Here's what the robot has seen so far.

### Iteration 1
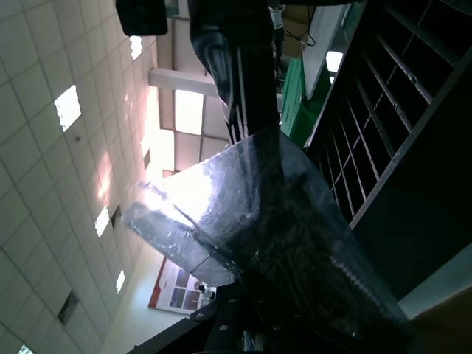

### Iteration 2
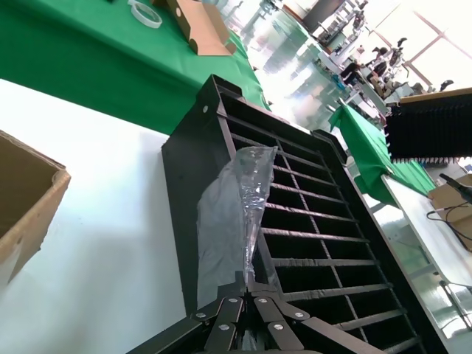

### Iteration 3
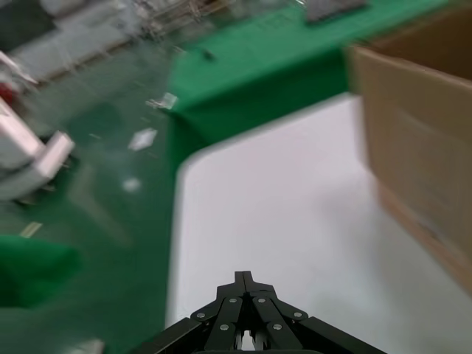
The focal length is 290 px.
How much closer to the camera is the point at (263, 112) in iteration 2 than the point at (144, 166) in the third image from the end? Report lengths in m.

7.67

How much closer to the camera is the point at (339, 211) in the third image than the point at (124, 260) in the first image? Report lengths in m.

7.30

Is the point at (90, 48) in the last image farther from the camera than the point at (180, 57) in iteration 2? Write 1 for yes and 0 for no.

1

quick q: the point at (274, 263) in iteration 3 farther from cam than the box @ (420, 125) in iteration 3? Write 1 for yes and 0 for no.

1

